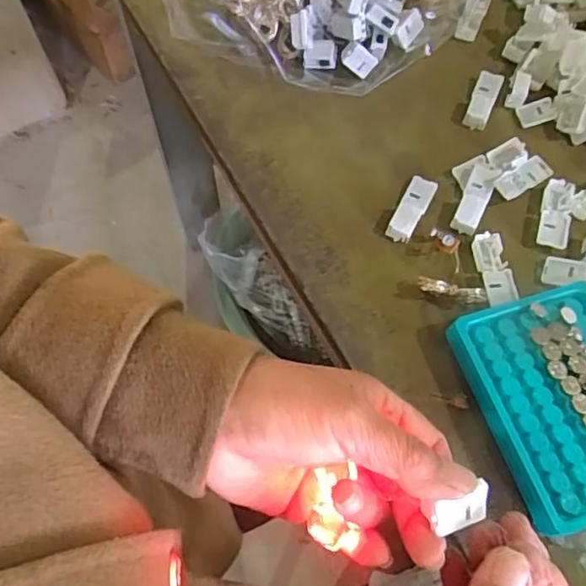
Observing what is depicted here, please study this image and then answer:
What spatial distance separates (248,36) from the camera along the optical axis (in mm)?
448

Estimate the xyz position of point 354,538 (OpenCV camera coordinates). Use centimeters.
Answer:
(2.8, 11.1, 25.9)

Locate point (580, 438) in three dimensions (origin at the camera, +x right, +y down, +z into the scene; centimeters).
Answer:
(16.3, 8.3, 32.6)

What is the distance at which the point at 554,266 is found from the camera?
39.1 cm

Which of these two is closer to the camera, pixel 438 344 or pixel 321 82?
pixel 438 344

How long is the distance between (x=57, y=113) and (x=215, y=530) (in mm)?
1178

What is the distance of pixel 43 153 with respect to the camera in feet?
4.229

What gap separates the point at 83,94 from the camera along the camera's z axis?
1.343 metres

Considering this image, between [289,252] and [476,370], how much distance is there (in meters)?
0.146

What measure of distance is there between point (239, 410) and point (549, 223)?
282mm

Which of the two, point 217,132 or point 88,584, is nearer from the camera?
point 88,584

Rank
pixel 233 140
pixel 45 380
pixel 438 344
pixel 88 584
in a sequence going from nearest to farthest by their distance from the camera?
pixel 88 584
pixel 45 380
pixel 438 344
pixel 233 140

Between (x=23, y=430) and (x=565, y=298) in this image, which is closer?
(x=23, y=430)

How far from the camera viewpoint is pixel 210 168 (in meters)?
0.943

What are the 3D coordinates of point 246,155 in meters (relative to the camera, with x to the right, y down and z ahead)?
(-0.035, -0.105, 0.433)

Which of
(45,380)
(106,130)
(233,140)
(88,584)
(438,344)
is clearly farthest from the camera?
(106,130)

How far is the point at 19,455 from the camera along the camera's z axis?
202mm

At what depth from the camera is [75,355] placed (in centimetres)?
23.7

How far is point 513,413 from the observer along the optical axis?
0.334 m

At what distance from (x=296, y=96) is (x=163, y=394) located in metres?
0.298

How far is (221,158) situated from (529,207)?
232 mm

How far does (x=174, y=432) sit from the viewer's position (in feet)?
0.775

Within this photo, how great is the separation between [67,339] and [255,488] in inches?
4.13
